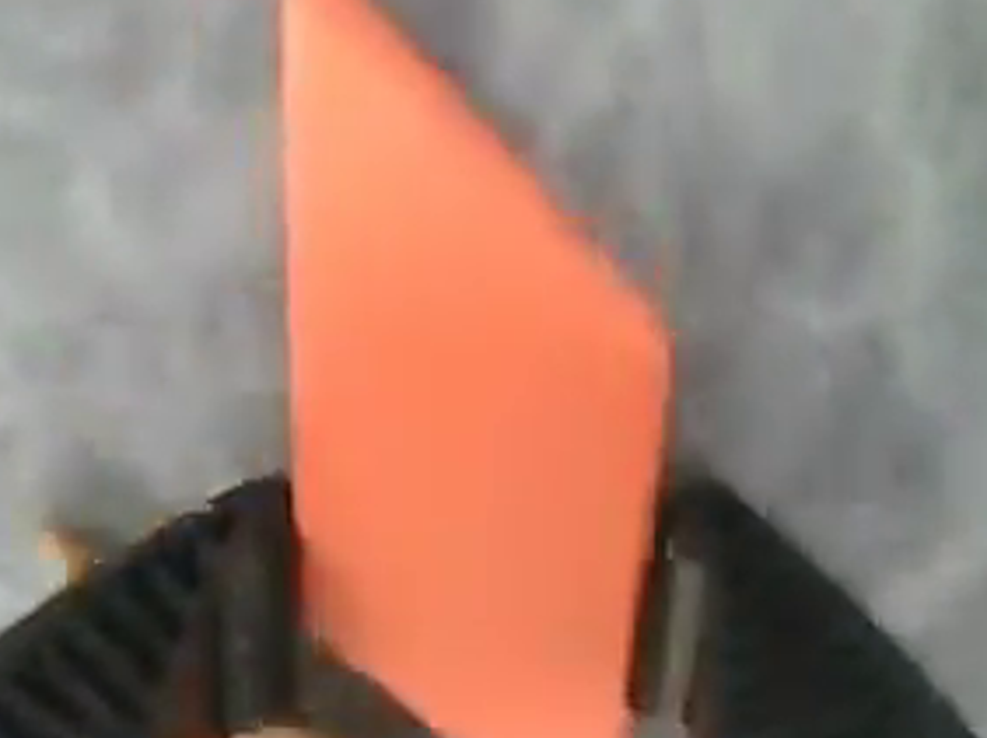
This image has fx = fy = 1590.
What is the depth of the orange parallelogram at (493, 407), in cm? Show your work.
Physical size ≈ 2.6 cm
Endpoints: (290, 414), (668, 402)
Size in the image = √((668 − 290)² + (414 − 402)²) = 378 px
Distance from the camera = focal length × physical size ÷ size in the image = 1590 × 2.6 ÷ 378 = 10.9 cm
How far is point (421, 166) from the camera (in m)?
0.10
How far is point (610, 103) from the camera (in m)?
0.10
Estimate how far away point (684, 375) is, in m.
0.11
